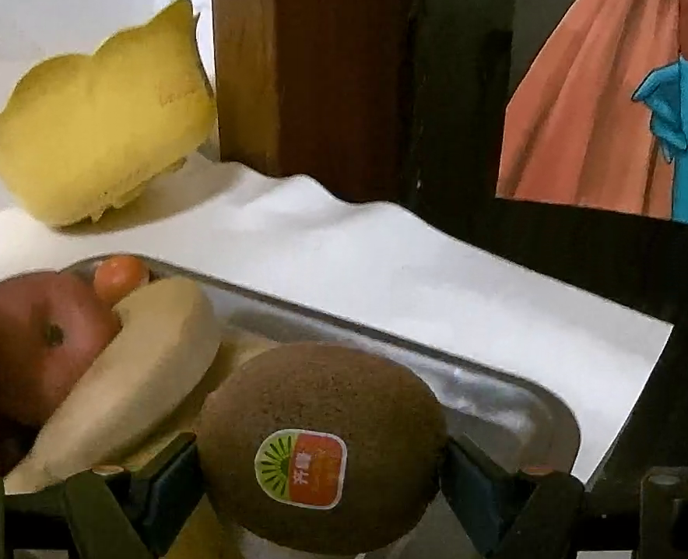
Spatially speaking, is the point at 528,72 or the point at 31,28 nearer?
the point at 31,28

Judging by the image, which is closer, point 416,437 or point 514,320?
point 416,437

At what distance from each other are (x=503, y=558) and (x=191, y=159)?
545 mm

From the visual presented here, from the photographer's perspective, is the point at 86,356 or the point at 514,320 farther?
the point at 514,320

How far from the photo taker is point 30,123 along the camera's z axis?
0.323m

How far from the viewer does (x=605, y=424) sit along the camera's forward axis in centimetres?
24.4

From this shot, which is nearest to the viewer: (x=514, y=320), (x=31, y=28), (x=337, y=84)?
(x=514, y=320)

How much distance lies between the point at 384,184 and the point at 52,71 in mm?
453

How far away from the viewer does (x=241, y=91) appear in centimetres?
53.2

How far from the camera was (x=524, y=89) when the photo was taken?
25.65 inches

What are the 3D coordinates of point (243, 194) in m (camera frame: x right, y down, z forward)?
(-0.085, -0.072, 0.485)

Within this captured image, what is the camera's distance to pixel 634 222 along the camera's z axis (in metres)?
0.708

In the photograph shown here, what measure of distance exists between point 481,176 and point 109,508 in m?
0.693

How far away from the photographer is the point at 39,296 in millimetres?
214

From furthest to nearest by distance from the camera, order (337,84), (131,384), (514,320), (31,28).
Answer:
(337,84), (31,28), (514,320), (131,384)

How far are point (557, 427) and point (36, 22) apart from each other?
20.36 inches

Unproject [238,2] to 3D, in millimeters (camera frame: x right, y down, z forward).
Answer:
(-95, -258, 491)

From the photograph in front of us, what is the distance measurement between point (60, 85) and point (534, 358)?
31.9cm

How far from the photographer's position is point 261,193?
47.7 centimetres

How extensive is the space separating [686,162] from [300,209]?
20.90 inches

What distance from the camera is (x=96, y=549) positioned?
2.54 inches

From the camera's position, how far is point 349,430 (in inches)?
4.67

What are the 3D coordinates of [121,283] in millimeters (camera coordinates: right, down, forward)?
(-126, 2, 314)
